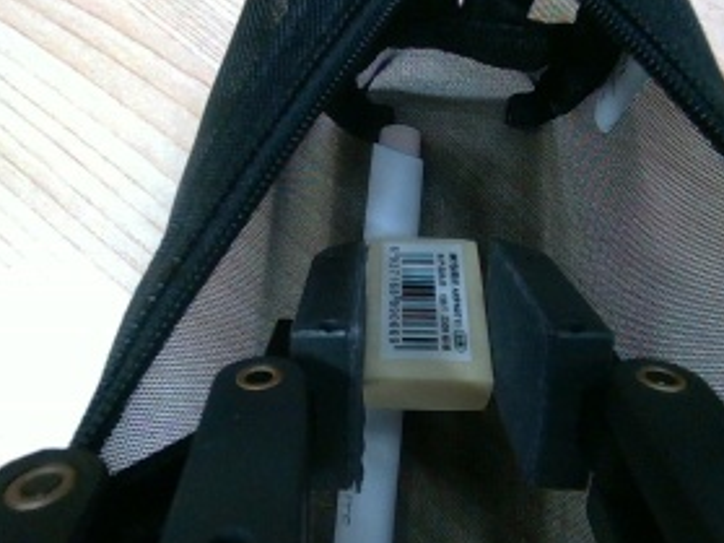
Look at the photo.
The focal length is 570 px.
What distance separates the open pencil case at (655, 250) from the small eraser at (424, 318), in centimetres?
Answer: 7.7 centimetres
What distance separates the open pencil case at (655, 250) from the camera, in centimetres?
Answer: 13.5 centimetres
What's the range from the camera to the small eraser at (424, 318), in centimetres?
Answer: 9.1 centimetres
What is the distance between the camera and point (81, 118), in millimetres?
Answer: 152 millimetres
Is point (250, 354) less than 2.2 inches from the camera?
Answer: no
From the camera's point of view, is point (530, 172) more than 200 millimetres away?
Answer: no
